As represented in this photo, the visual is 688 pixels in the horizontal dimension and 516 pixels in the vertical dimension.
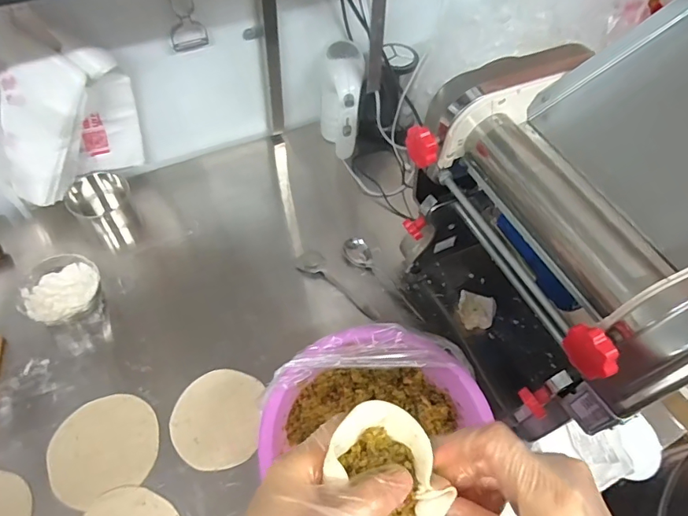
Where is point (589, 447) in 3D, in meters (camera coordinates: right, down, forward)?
(0.329, 0.254, 0.638)

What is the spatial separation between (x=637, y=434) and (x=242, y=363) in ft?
1.819

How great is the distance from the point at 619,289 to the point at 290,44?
67.6cm

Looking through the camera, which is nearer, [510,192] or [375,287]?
[510,192]

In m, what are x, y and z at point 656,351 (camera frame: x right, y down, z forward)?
(0.249, 0.075, 0.380)

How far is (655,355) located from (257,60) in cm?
73.1

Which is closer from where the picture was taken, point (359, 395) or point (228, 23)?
point (359, 395)

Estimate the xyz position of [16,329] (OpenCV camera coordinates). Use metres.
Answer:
(-0.565, 0.124, 0.824)

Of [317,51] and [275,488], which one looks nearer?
[275,488]

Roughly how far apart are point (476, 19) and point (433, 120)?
46.3 cm

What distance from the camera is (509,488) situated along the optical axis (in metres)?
0.243

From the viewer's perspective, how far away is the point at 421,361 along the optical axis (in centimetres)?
59.5

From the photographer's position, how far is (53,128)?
690 millimetres

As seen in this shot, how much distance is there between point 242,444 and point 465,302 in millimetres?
387

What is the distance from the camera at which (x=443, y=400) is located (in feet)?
2.004

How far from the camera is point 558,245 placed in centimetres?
47.5

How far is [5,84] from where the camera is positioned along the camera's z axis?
0.640m

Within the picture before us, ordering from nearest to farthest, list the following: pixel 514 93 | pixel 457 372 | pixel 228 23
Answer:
1. pixel 514 93
2. pixel 457 372
3. pixel 228 23

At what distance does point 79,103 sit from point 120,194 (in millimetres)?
185

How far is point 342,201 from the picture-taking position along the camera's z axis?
102.7 centimetres

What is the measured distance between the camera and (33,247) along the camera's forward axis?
0.839m

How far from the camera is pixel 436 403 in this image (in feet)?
1.992

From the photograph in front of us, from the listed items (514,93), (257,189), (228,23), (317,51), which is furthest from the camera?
(257,189)
